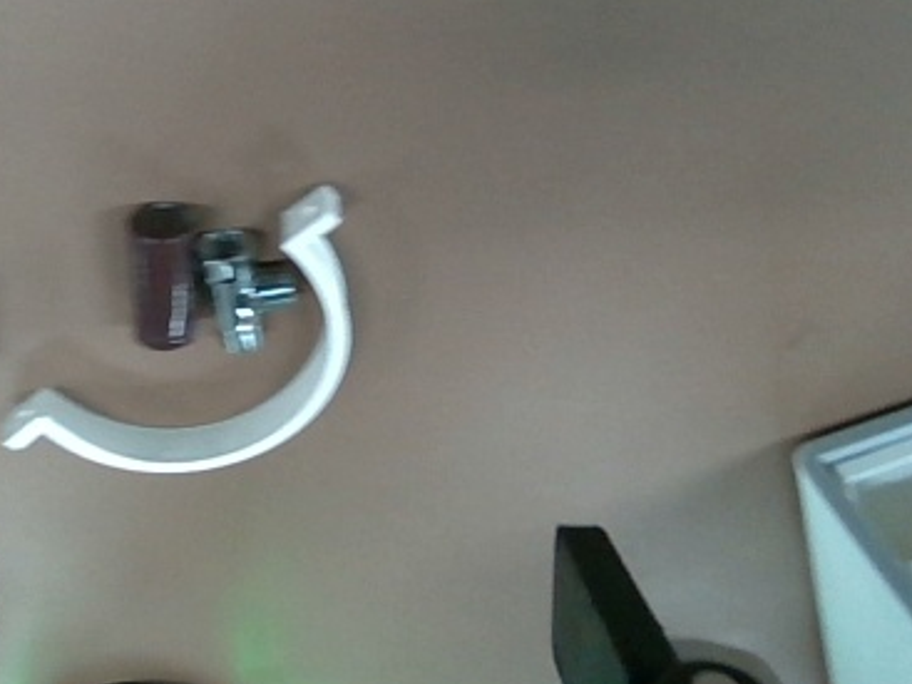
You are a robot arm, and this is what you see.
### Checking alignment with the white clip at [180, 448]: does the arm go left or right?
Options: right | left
left

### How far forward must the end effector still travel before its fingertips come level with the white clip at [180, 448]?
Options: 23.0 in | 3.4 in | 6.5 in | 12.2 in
12.2 in

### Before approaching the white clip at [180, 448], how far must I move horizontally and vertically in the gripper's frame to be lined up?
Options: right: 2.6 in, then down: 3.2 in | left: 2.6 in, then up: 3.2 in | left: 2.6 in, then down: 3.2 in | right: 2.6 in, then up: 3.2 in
left: 2.6 in, then down: 3.2 in

